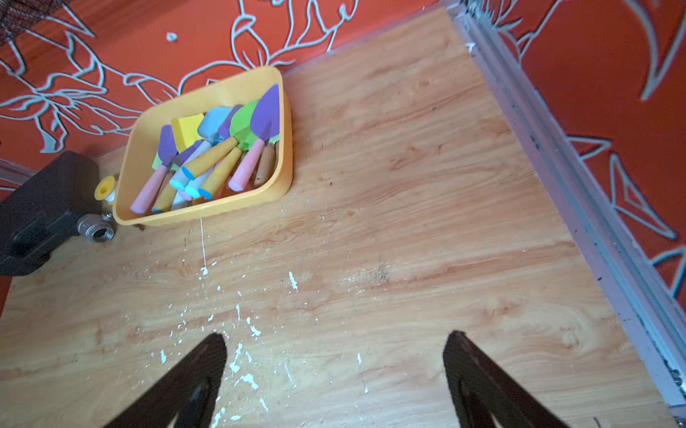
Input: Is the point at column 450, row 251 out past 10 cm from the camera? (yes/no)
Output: yes
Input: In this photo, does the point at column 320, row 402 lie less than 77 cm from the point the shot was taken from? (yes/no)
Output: yes
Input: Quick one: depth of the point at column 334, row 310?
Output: roughly 34.7 cm
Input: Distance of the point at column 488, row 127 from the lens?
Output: roughly 37.1 cm
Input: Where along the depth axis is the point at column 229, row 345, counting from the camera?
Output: roughly 37.5 cm
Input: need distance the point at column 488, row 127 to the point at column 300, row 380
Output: roughly 44.4 cm
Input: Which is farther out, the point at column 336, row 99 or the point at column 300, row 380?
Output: the point at column 336, row 99
